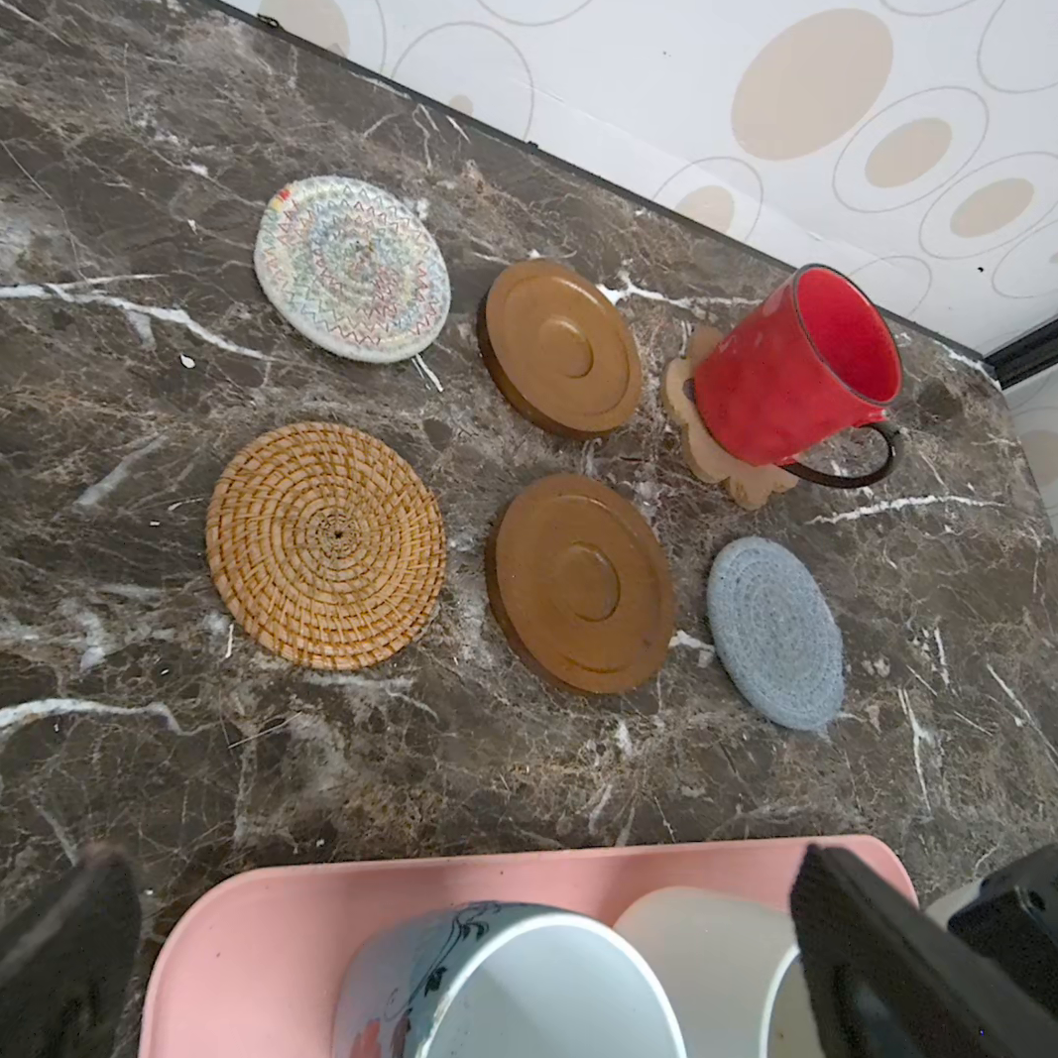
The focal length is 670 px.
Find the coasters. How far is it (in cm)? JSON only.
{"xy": [327, 544], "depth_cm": 29.1}
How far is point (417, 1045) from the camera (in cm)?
14.9
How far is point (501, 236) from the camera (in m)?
0.42
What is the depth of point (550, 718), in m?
0.32
